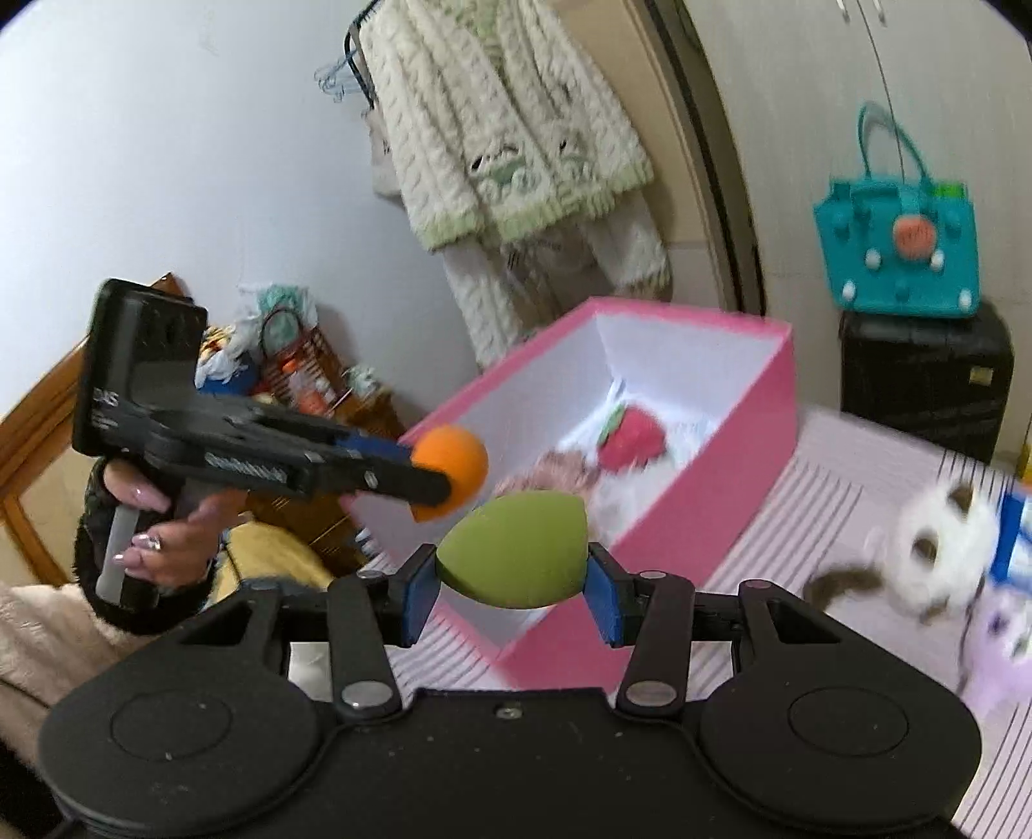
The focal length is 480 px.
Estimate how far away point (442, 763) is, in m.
0.045
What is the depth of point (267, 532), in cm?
101.6
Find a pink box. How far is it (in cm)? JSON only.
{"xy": [729, 368], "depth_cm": 34.3}
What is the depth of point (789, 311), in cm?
89.7
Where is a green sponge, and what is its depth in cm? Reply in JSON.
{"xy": [517, 552], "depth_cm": 13.6}
